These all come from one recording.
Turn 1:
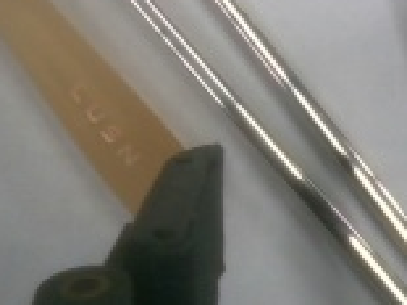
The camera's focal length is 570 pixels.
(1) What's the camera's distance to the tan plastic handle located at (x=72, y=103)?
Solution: approx. 12.2 centimetres
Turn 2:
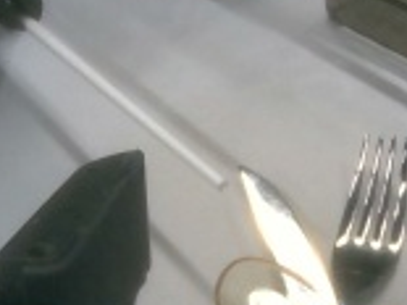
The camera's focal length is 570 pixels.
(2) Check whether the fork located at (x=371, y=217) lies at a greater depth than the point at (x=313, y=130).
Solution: no
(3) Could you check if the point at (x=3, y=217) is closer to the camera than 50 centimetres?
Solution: yes
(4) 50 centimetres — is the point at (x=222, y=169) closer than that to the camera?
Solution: yes
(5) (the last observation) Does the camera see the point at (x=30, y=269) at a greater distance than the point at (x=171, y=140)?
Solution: no
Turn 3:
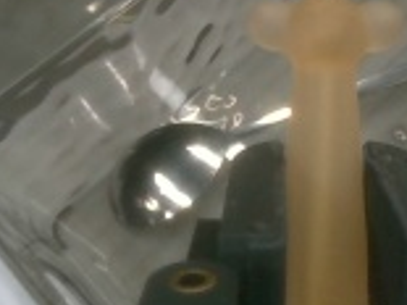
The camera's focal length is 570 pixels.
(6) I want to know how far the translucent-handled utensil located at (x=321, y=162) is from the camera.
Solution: approx. 7.8 centimetres
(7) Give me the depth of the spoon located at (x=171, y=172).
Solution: approx. 22.5 centimetres
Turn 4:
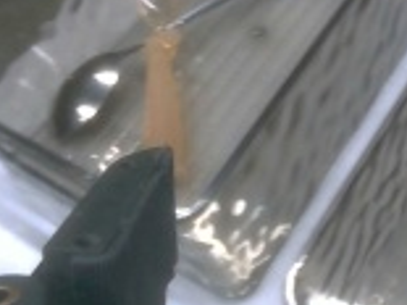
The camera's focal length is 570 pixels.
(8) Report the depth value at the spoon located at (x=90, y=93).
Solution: approx. 30.0 centimetres
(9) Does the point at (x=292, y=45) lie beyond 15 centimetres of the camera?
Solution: yes
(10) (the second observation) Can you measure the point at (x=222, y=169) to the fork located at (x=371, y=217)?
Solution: approx. 7.1 centimetres
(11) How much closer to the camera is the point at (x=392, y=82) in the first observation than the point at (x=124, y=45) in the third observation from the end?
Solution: 19.9 centimetres
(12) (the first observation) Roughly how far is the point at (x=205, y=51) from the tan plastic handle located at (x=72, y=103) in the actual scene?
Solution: approx. 3.5 centimetres
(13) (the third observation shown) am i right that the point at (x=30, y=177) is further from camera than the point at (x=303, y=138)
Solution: yes
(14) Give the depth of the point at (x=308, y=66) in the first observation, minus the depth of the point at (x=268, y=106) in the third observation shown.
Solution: -9.8 centimetres
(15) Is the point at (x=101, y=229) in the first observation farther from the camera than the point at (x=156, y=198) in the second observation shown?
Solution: no
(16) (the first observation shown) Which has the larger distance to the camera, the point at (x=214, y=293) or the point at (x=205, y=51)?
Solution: the point at (x=205, y=51)
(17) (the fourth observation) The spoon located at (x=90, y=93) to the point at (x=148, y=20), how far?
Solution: approx. 6.1 centimetres
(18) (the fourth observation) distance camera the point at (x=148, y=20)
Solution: approx. 33.1 centimetres
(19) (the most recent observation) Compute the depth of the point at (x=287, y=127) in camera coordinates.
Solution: approx. 19.3 centimetres
